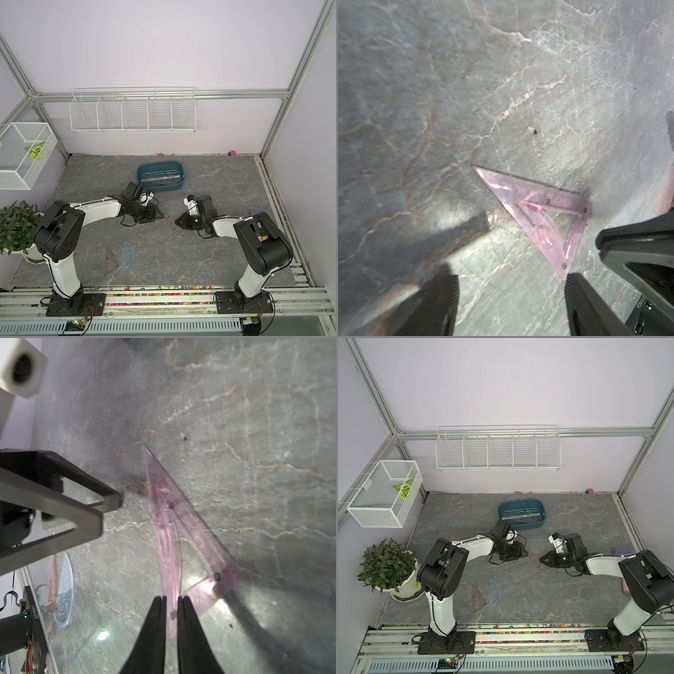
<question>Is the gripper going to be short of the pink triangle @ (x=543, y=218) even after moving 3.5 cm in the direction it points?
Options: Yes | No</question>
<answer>Yes</answer>
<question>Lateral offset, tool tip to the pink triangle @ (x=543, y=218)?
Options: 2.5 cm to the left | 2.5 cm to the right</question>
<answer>2.5 cm to the right</answer>
